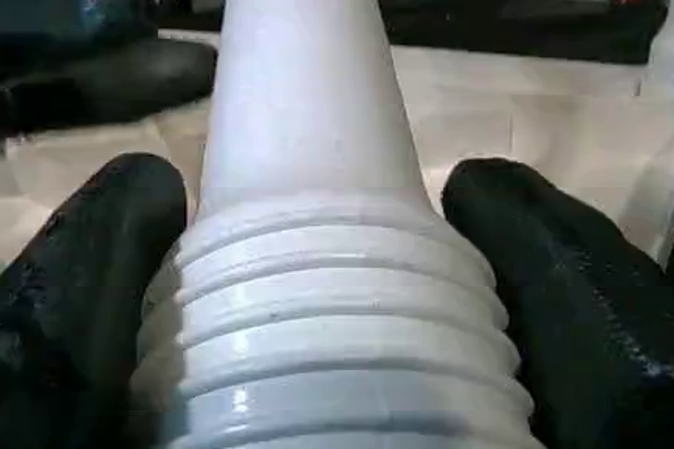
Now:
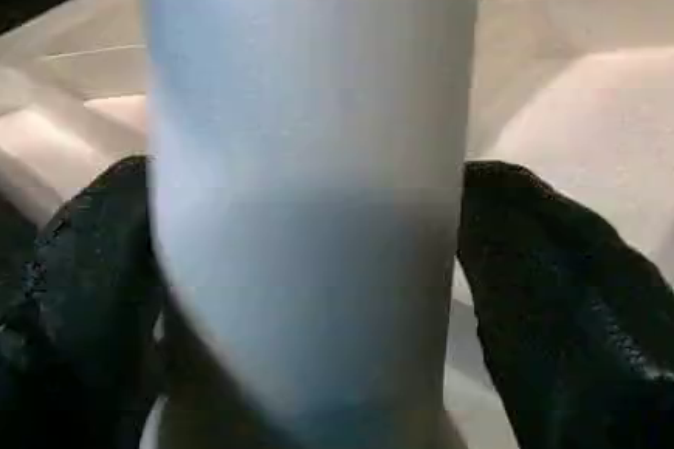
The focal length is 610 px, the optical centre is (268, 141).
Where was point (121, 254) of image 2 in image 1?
on the gripper
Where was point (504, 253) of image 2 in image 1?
on the gripper
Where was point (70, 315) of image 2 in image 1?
on the gripper
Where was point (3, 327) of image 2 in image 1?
on the gripper
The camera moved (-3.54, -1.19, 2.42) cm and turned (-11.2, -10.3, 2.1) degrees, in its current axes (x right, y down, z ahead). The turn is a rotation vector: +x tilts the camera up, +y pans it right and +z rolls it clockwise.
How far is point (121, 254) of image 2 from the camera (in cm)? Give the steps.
In image 1: it moves with the camera, so can't triangulate
Depth by eye ~ 7.4 cm
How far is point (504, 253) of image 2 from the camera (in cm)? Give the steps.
In image 1: it moves with the camera, so can't triangulate
Depth by eye ~ 8.1 cm
